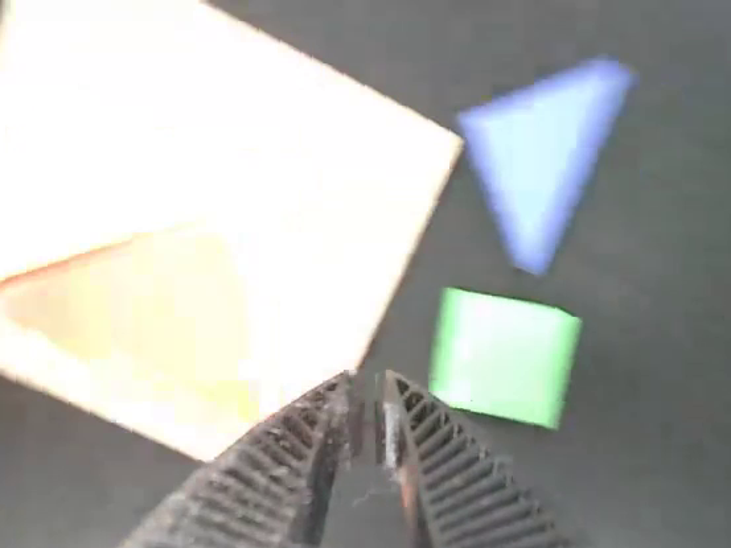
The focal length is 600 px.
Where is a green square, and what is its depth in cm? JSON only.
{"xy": [504, 358], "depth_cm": 18.4}
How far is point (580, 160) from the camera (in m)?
0.187
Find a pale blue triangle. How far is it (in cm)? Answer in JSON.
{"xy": [546, 151], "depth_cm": 17.9}
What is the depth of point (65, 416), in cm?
18.4
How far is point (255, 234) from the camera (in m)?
0.181
